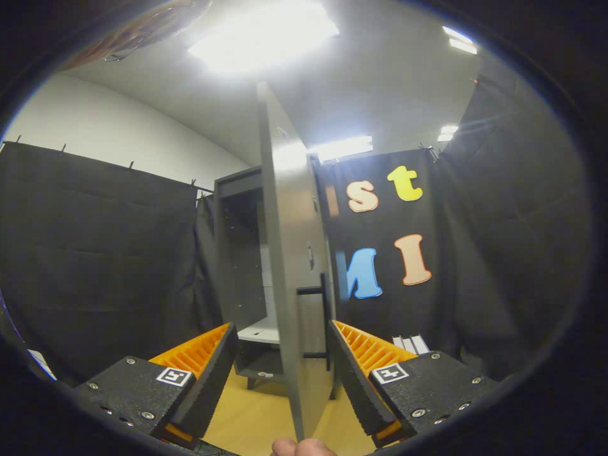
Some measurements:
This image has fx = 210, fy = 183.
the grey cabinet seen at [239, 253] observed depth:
0.73 m.
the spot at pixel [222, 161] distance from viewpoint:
2.47 m.
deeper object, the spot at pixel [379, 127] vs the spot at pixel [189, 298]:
The spot at pixel [379, 127].
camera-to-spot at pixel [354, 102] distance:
1.86 m.
